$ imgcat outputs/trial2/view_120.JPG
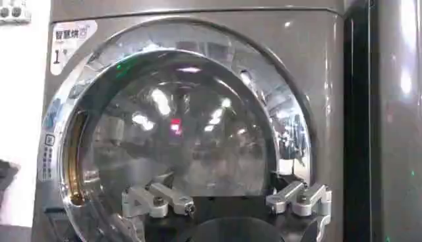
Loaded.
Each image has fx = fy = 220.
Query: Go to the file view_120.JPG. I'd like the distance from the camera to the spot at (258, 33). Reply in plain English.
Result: The camera is separated from the spot at (258, 33) by 45.4 cm.
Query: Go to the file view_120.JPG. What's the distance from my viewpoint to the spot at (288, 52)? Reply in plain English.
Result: The camera sees the spot at (288, 52) at a depth of 44.0 cm.
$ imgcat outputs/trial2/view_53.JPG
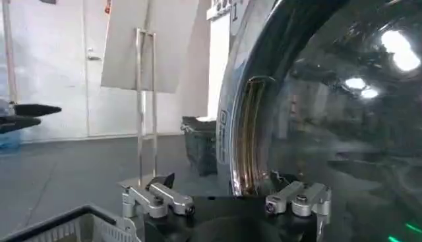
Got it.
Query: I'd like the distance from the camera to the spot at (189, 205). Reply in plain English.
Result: The distance between the camera and the spot at (189, 205) comes out to 12.8 cm.
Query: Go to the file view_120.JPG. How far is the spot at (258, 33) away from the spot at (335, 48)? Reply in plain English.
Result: Going straight from the spot at (258, 33) to the spot at (335, 48) covers 15.5 cm.
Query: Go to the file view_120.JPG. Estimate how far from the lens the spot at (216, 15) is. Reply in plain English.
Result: The depth of the spot at (216, 15) is 47.4 cm.
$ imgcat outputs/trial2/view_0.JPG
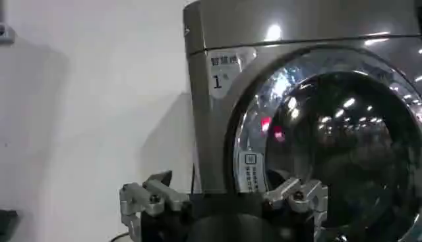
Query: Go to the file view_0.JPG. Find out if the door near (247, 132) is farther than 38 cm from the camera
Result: Yes
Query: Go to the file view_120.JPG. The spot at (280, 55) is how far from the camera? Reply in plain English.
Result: Seen from the camera, the spot at (280, 55) lies at a depth of 44.1 cm.
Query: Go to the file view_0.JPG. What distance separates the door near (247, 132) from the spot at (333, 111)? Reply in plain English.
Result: The door near (247, 132) and the spot at (333, 111) sit about 25.1 cm from each other.
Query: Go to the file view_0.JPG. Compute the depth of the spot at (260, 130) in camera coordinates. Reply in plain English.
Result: Along the camera's viewing axis, the spot at (260, 130) is 50.4 cm out.
